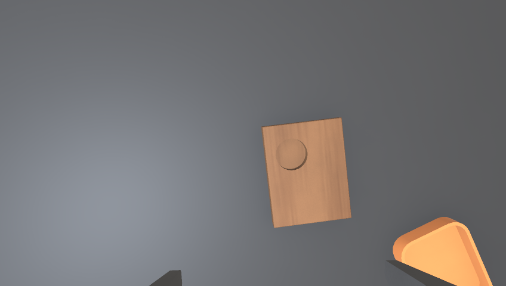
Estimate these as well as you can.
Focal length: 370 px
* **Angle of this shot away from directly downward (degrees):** 5 degrees
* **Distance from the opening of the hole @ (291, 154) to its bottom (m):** 0.009 meters
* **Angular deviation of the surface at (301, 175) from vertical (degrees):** 90 degrees
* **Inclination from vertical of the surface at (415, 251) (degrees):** 90 degrees
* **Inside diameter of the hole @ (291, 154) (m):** 0.029 meters
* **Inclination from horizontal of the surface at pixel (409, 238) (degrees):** 89 degrees
